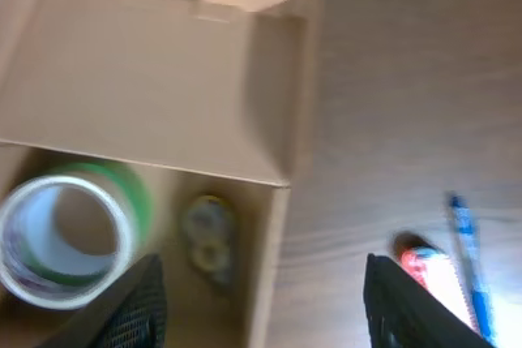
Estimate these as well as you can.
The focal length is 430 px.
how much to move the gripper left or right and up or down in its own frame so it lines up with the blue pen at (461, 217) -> 6.8 inches right, 6.5 inches down
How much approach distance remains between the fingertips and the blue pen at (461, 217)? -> 9.4 inches
